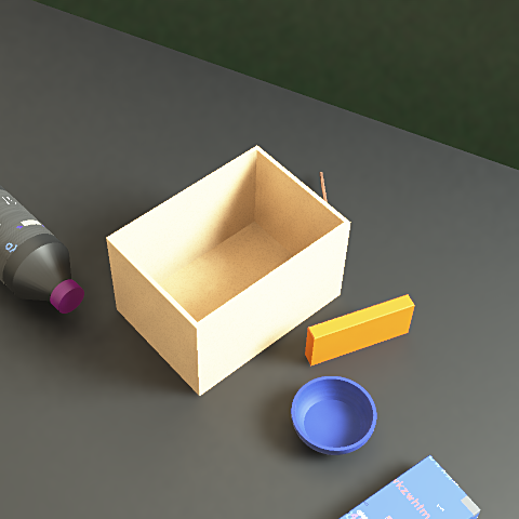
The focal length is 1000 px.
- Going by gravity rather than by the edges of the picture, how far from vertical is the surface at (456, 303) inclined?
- 90°
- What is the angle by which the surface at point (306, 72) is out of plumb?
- 0°
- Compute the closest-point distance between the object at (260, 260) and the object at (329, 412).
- 6.2 centimetres
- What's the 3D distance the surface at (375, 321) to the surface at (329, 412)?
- 9.3 centimetres
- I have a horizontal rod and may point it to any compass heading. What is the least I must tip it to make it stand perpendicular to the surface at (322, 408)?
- 90°
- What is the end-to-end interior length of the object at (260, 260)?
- 16.9 centimetres
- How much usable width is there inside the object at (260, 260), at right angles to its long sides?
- 11.8 centimetres
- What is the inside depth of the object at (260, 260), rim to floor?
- 10.4 centimetres
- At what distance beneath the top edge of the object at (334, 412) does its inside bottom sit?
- 2.0 centimetres
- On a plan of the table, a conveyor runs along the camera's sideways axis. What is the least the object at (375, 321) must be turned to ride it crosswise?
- 65°
